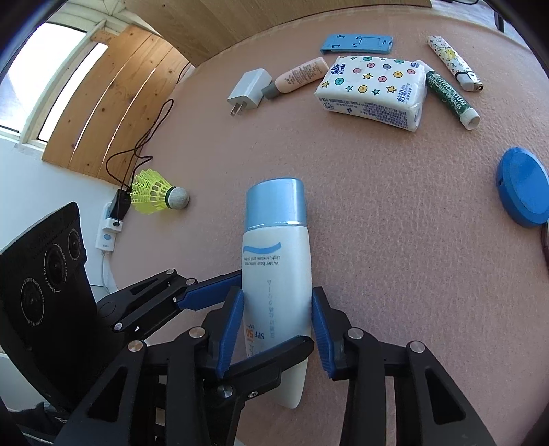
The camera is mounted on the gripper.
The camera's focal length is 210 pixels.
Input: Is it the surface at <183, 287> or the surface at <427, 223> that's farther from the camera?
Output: the surface at <183, 287>
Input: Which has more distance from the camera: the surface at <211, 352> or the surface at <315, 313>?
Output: the surface at <315, 313>
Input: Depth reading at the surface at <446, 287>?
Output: 8.6 cm
